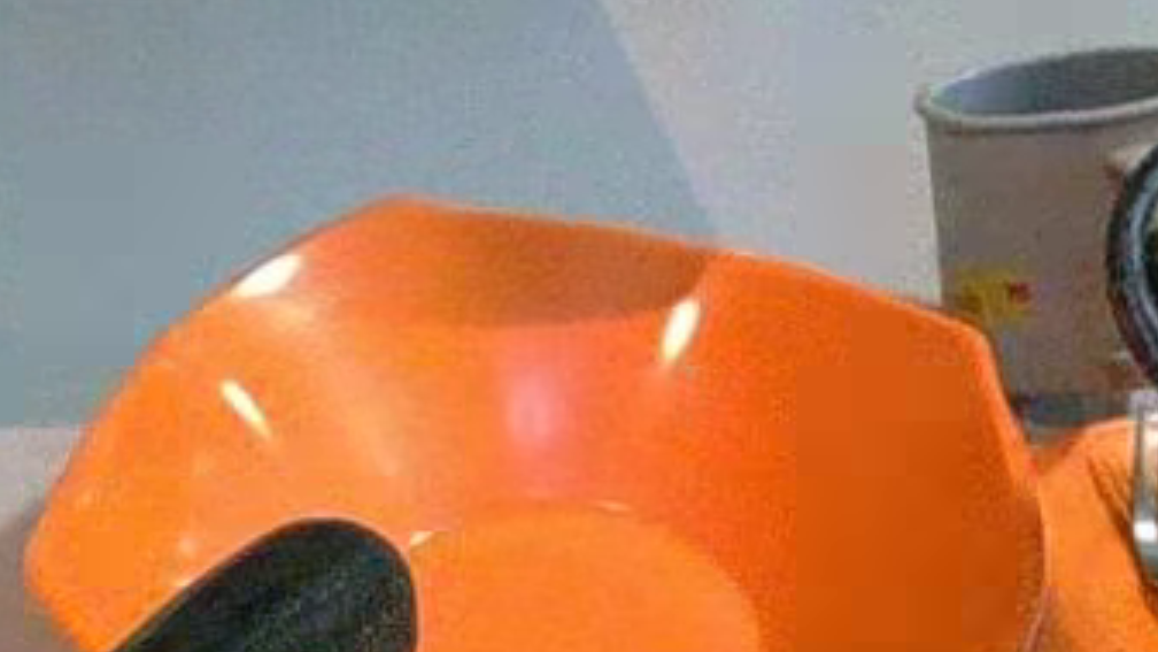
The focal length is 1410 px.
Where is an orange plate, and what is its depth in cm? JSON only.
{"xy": [704, 498], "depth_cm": 33.2}
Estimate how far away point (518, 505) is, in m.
0.33
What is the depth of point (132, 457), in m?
0.27
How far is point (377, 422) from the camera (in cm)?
31.7
